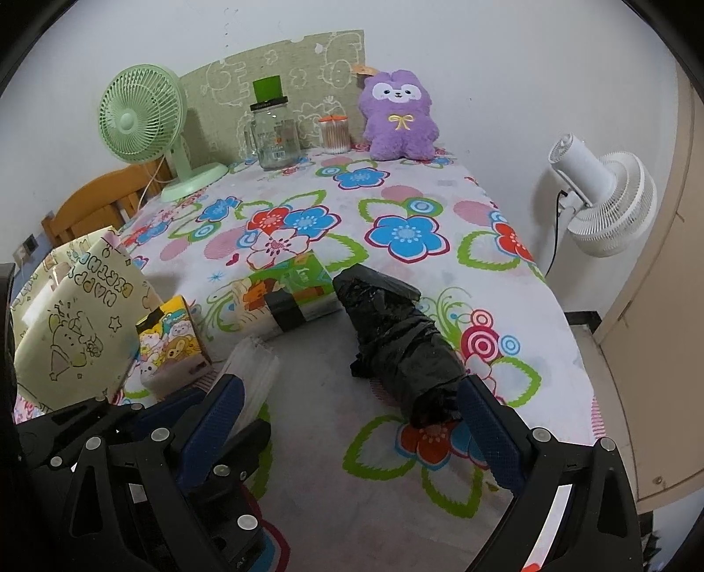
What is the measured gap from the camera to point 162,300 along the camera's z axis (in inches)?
8.51

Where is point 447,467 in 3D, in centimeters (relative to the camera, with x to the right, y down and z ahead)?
(5.0, 8.4, 11.3)

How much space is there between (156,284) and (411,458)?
11.76 inches

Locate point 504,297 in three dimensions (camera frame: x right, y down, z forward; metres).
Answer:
(0.121, -0.003, 0.188)

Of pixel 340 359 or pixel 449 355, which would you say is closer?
pixel 449 355

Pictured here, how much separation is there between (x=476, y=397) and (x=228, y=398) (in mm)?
97

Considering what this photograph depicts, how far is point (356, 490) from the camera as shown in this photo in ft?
0.36

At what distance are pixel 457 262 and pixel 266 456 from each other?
0.673 feet

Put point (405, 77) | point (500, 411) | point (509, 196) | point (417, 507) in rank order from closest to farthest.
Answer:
point (500, 411) < point (417, 507) < point (405, 77) < point (509, 196)

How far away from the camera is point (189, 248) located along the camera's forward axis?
0.29 m

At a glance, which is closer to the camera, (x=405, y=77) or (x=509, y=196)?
(x=405, y=77)

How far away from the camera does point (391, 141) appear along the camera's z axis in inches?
15.73

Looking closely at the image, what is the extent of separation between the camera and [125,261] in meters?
0.17

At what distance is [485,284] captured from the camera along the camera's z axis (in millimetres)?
199

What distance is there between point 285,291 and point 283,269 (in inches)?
0.98

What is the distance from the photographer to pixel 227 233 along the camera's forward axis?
0.991ft

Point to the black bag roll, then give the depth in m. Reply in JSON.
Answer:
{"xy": [396, 348], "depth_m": 0.136}

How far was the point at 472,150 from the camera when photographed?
0.52m
